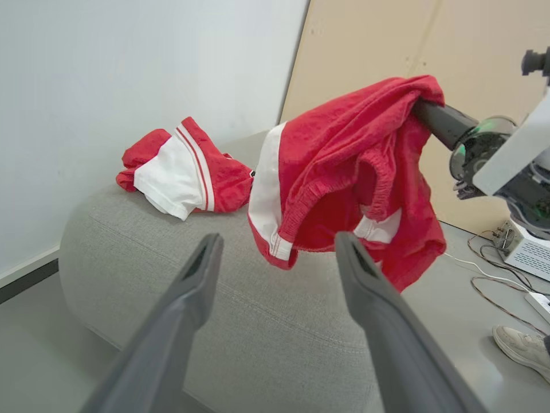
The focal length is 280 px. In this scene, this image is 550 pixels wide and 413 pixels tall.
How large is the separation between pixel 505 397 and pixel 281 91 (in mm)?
1567

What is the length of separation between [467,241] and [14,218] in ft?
6.018

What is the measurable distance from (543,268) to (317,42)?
1.520 meters

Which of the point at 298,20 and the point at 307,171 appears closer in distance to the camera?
the point at 307,171

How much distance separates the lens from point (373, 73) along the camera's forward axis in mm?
1367

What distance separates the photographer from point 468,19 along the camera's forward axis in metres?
1.188

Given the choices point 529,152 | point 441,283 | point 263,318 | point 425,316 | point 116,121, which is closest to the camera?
point 529,152

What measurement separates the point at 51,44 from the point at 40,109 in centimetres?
12.3

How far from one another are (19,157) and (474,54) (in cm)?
164.3

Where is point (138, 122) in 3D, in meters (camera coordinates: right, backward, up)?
(-0.378, -0.777, 0.233)

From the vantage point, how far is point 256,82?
51.09 inches

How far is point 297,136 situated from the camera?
0.275m

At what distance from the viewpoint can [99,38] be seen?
1.933ft

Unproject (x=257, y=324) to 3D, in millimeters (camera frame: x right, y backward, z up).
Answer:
(-22, -351, -151)

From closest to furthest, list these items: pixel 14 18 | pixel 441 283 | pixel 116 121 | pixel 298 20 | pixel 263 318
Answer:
pixel 263 318 → pixel 14 18 → pixel 116 121 → pixel 441 283 → pixel 298 20

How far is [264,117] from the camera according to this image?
1.542 metres

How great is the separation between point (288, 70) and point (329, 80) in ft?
0.846

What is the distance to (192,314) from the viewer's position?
0.080m

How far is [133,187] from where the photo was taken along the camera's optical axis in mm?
464

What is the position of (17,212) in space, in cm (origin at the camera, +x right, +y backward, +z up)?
(-54.0, -56.2, -1.2)

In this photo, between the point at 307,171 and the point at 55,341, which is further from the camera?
the point at 55,341

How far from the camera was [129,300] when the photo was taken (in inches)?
15.78

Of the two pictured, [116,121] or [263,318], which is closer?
[263,318]
